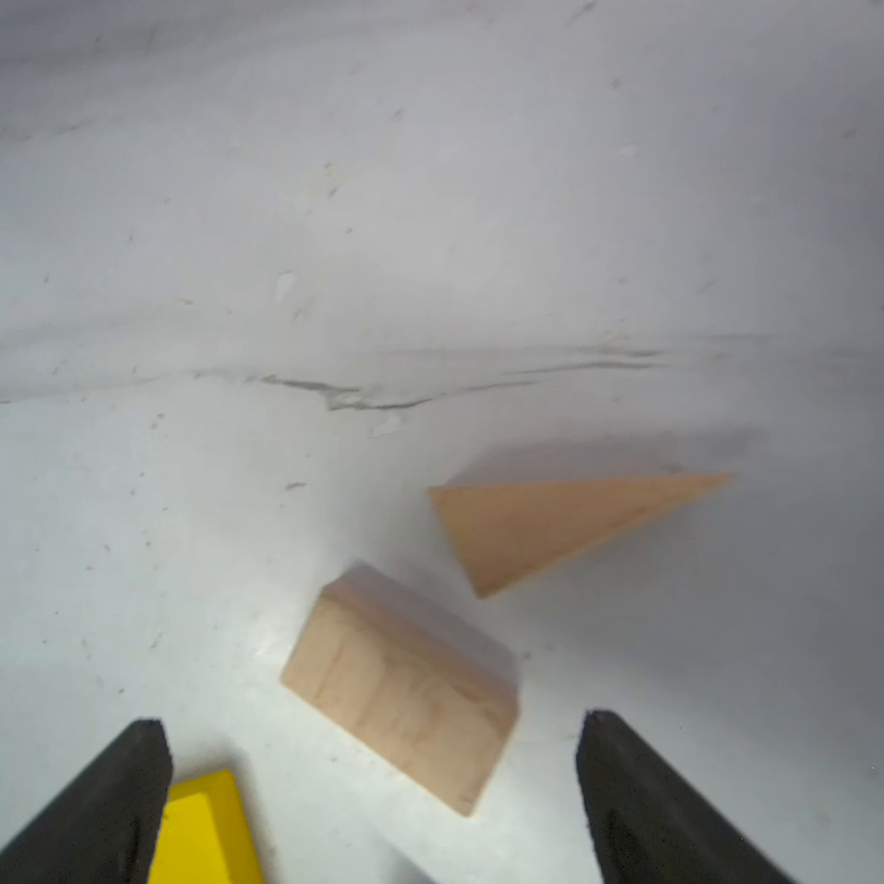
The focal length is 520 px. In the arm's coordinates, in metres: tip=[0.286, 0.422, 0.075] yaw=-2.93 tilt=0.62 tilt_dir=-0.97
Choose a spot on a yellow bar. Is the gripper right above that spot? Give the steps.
Yellow bar: at (206, 853)
Where the gripper would land: (415, 675)
Gap right in the image ≈ -0.061 m
Gap up in the image ≈ -0.052 m
Image right, in the arm's axes = (cos(yaw), sin(yaw)) = (cos(-2.93), sin(-2.93)) = (-0.978, -0.210)
Image up, in the arm's axes = (-sin(yaw), cos(yaw)) = (0.210, -0.978)
Move = gap right · image right + gap up · image up = -0.061 · (-0.978, -0.210) + (-0.052) · (0.210, -0.978) = (0.049, 0.064) m
New position = tip + move = (0.286, 0.422) + (0.049, 0.064) = (0.335, 0.486) m
Length of the move = √(0.049² + 0.064²) = 0.081 m
Lined up (within 0.02 m)? 0.081 ≥ 0.02, so no
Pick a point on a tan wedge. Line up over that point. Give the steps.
Tan wedge: at (556, 521)
Where the gripper would land: (415, 675)
Gap right in the image ≈ 0.036 m
Gap up in the image ≈ 0.038 m
Image right, in the arm's axes = (cos(yaw), sin(yaw)) = (cos(-2.93), sin(-2.93)) = (-0.978, -0.210)
Image up, in the arm's axes = (-sin(yaw), cos(yaw)) = (0.210, -0.978)
Move = gap right · image right + gap up · image up = 0.036 · (-0.978, -0.210) + 0.038 · (0.210, -0.978) = (-0.027, -0.045) m
New position = tip + move = (0.286, 0.422) + (-0.027, -0.045) = (0.259, 0.377) m
Length of the move = √((-0.027)² + (-0.045)²) = 0.052 m
Lined up before moving (within 0.02 m)? 0.052 ≥ 0.02, so no
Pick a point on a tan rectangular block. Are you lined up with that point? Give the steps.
Tan rectangular block: at (397, 689)
Where the gripper would land: (415, 675)
Gap right in the image ≈ -0.005 m
Gap up in the image ≈ -0.004 m
Image right, in the arm's axes = (cos(yaw), sin(yaw)) = (cos(-2.93), sin(-2.93)) = (-0.978, -0.210)
Image up, in the arm's axes = (-sin(yaw), cos(yaw)) = (0.210, -0.978)
Move = gap right · image right + gap up · image up = -0.005 · (-0.978, -0.210) + (-0.004) · (0.210, -0.978) = (0.004, 0.005) m
New position = tip + move = (0.286, 0.422) + (0.004, 0.005) = (0.290, 0.427) m
Length of the move = √(0.004² + 0.005²) = 0.006 m
Lined up (within 0.02 m)? 0.006 < 0.02, so yes
